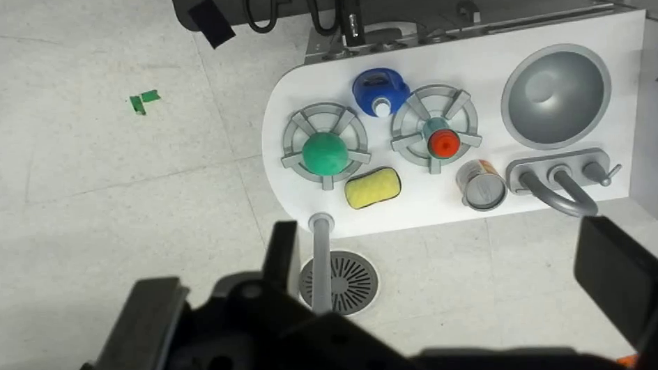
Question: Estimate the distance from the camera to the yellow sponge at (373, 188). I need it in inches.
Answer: 32.4

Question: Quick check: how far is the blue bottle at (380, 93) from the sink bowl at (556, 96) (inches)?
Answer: 11.4

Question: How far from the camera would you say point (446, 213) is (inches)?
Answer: 34.1

